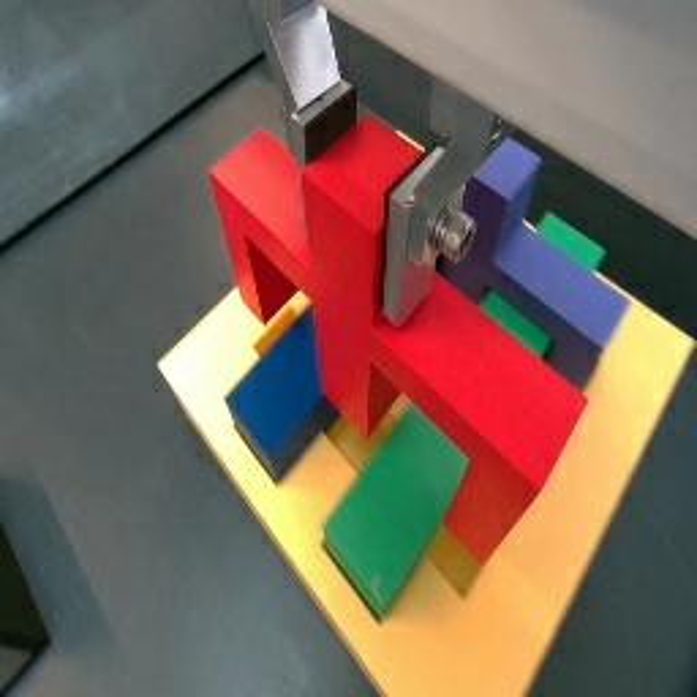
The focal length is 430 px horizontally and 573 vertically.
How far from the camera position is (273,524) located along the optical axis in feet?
0.717

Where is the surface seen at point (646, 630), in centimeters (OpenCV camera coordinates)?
(17.3, 12.0, 23.8)

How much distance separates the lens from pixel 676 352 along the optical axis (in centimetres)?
24.8

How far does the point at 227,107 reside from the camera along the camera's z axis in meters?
0.458

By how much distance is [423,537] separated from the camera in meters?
0.186

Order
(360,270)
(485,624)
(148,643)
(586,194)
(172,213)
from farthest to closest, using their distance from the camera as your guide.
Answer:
1. (172,213)
2. (586,194)
3. (148,643)
4. (485,624)
5. (360,270)

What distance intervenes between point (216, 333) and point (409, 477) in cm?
14.2

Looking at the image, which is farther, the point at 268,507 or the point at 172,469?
the point at 172,469

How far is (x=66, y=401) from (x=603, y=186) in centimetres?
42.0

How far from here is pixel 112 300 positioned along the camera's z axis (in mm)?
354

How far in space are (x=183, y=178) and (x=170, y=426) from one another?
0.202m

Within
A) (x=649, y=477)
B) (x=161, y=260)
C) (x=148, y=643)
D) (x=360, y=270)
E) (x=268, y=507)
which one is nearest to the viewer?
(x=360, y=270)

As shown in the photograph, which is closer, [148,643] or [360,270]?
[360,270]

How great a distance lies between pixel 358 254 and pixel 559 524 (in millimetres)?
157

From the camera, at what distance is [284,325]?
278 millimetres

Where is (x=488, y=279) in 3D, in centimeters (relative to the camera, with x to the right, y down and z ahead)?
(8.3, -2.9, 23.9)

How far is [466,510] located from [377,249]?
0.088 meters

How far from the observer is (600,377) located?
0.801 ft

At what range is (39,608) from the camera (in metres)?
0.257

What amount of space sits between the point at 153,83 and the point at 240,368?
1.021 ft

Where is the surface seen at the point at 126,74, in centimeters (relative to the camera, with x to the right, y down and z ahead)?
(-21.7, -20.8, 42.6)

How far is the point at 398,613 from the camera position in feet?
0.650

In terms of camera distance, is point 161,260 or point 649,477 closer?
point 649,477
